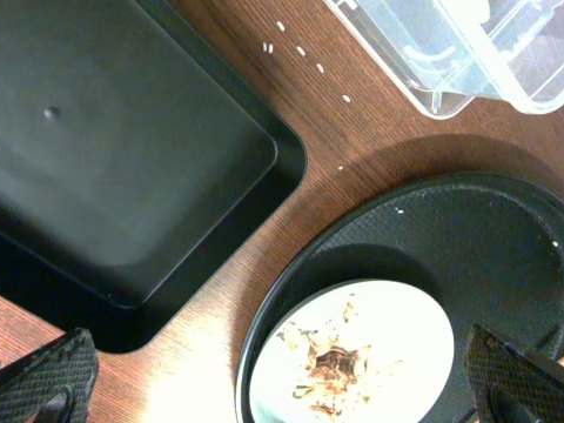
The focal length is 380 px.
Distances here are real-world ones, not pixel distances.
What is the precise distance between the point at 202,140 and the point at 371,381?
0.838 ft

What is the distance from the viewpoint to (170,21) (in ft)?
0.731

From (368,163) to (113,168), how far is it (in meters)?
0.182

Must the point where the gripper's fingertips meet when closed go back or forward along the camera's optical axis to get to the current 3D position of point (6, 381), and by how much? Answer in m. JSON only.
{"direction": "back", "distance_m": 0.028}

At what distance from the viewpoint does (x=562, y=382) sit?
6.5cm

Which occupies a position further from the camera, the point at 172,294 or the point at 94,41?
the point at 172,294

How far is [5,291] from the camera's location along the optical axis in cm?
22.2

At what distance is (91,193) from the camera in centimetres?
25.1

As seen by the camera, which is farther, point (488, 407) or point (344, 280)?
point (344, 280)

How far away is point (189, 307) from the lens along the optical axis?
0.966 feet

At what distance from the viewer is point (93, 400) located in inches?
11.87

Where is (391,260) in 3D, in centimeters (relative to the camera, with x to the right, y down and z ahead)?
(9.3, 4.1, 32.1)

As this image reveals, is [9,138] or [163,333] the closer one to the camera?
[9,138]

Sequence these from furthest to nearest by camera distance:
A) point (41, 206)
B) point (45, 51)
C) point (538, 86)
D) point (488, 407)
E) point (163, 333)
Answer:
point (163, 333) → point (41, 206) → point (45, 51) → point (538, 86) → point (488, 407)

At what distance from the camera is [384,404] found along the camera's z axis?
0.362 m

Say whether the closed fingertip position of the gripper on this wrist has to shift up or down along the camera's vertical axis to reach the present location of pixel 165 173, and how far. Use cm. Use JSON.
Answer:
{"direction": "up", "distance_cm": 6.0}

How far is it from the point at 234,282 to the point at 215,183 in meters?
0.081

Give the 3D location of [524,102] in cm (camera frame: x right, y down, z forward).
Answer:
(11.8, -5.3, 18.4)

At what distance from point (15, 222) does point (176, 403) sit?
0.626ft

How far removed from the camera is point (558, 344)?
1.311 ft

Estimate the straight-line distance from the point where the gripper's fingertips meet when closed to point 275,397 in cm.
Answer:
26.1

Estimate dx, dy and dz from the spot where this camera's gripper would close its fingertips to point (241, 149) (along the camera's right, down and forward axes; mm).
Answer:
(-27, -77, 169)

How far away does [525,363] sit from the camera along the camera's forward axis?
73mm

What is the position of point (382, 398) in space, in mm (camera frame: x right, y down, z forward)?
(95, 177, 358)

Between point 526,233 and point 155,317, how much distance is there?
327mm

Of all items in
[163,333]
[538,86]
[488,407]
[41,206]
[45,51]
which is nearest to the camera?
[488,407]

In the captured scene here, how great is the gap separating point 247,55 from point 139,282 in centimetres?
17.6
